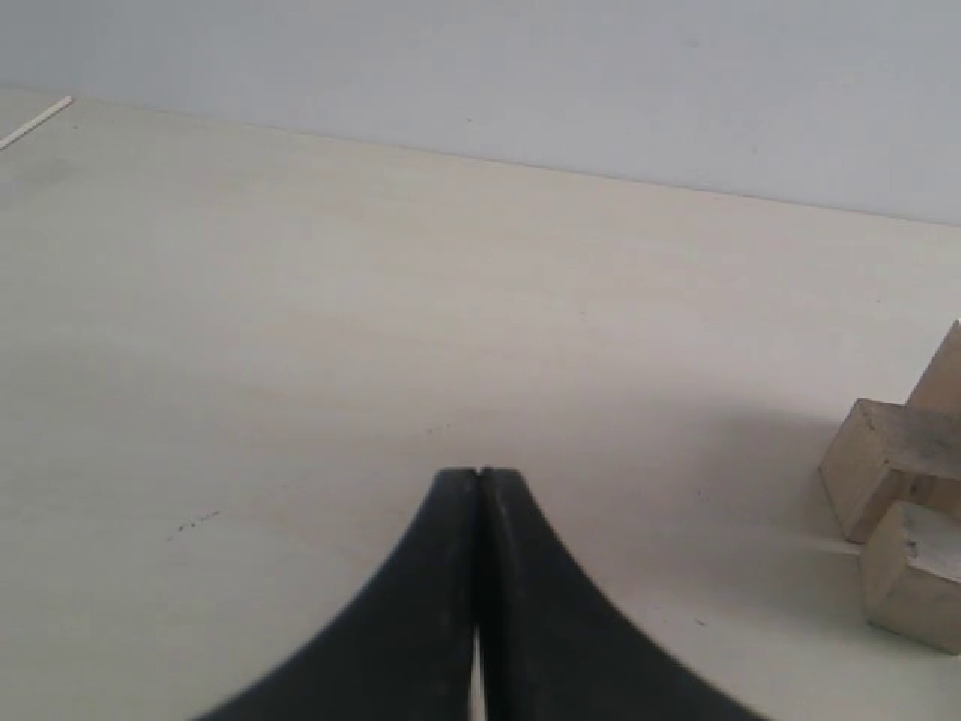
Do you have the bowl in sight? no
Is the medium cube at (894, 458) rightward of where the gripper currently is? yes
